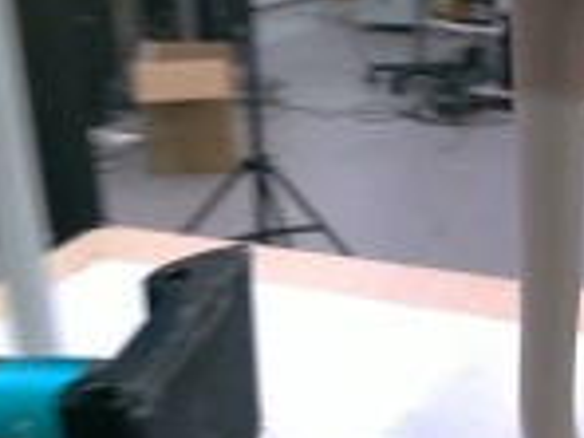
Prompt: How far away does the spatula at (x=550, y=388) sit from the point where this was shot in metres? Tell me briefly.
Response: About 0.16 m from the camera.

Prompt: What's the camera's distance to the spot at pixel (x=159, y=151) in metres? Answer in a sentence.
Response: Its depth is about 2.97 m.

Prompt: which one closer to camera, the spot at pixel (x=459, y=388) or the spot at pixel (x=428, y=84)? Answer in a sentence.
Response: That's the spot at pixel (x=459, y=388).

Prompt: Quick one: depth of the spot at pixel (x=337, y=301) in metres? Tell me briefly.
Response: Roughly 0.60 m from the viewpoint.

Prompt: Which lies at the greater depth: the spot at pixel (x=443, y=242) or the spot at pixel (x=361, y=13)? Answer in a sentence.
Response: It's the spot at pixel (x=361, y=13).

Prompt: Tell me the distance between the spot at pixel (x=443, y=242) and the spatula at (x=550, y=388). Measure in metres. Tell me briefly.
Response: ~2.25 m

